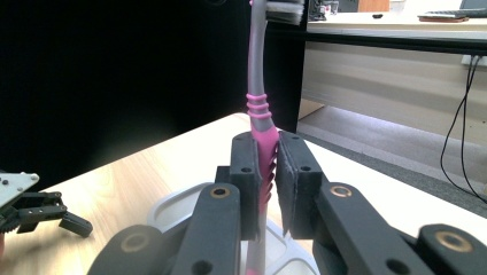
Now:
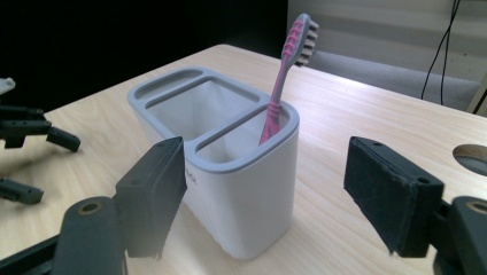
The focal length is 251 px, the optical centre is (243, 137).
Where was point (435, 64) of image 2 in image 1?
[454, 129]
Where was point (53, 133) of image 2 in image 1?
[67, 219]
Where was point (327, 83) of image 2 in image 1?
[347, 171]
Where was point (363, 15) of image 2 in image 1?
[377, 77]
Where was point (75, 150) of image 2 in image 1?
[86, 236]
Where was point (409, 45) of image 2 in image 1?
[424, 108]
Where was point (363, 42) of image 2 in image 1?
[377, 102]
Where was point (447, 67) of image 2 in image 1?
[466, 132]
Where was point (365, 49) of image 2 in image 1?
[380, 109]
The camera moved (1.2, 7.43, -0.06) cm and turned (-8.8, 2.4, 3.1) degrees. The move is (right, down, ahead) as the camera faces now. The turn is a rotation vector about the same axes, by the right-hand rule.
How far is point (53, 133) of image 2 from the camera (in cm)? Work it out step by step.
In image 1: (67, 219)
Lens distortion: small
With the camera's turn undone = (67, 219) rotated by (8.8, -2.4, -3.1) degrees = (62, 189)
Parallax in y = 189 - 133 = 56 px
Pixels from centre = 189 - 137 = 52 px
Depth = (focal length * move down - pixels from centre * move ahead) / parallax = (251 * 7.43 - 52 * (-0.06)) / 56 = (1864.93 - (-3.12)) / 56 = 1868.05 / 56 = 33.4 cm
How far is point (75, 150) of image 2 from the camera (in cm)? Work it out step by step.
In image 1: (86, 236)
Lens distortion: small
With the camera's turn undone = (86, 236) rotated by (8.8, -2.4, -3.1) degrees = (84, 204)
Parallax in y = 204 - 150 = 54 px
Pixels from centre = 204 - 137 = 67 px
Depth = (focal length * move down - pixels from centre * move ahead) / parallax = (251 * 7.43 - 67 * (-0.06)) / 54 = (1864.93 - (-4.02)) / 54 = 1868.95 / 54 = 34.6 cm
